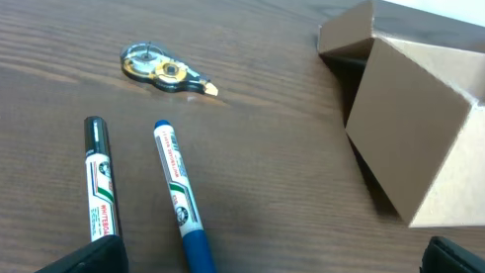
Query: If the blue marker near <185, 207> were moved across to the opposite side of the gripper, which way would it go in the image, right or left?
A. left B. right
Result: B. right
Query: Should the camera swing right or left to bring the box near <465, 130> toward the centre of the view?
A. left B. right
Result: B. right
